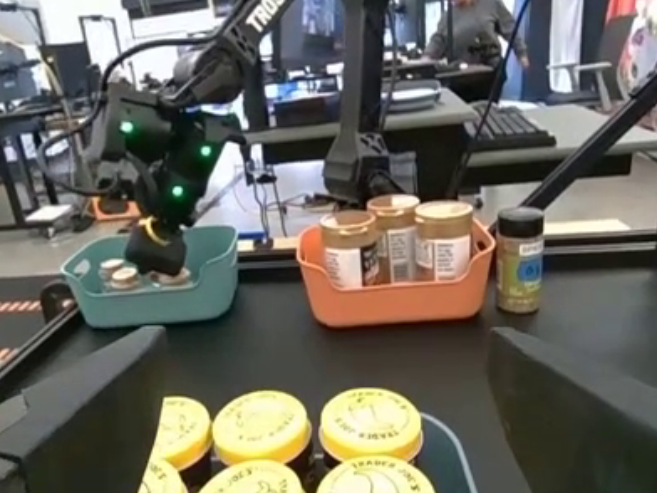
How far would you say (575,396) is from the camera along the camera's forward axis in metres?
0.08

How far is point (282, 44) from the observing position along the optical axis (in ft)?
3.17

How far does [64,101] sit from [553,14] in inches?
153.18

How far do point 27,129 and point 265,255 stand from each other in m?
3.87

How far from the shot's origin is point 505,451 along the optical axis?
394 millimetres

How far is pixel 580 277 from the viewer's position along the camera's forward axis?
2.172ft

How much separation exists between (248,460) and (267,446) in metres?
0.01

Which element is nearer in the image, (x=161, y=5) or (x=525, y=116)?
(x=525, y=116)

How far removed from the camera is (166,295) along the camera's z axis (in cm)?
59.1

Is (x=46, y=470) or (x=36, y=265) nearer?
(x=46, y=470)

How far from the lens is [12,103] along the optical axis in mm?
3907

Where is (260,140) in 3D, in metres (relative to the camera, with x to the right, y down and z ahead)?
(-0.140, -0.212, 1.090)

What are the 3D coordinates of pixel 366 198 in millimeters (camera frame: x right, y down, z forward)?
(44, -58, 682)

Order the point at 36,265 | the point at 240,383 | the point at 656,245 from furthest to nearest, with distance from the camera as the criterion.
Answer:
1. the point at 36,265
2. the point at 656,245
3. the point at 240,383

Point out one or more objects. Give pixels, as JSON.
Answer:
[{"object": "teal plastic tray", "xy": [155, 282]}]

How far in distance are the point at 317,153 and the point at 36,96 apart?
3.83 m

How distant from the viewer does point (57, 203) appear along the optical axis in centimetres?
437.7

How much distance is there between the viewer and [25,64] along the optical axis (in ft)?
13.12
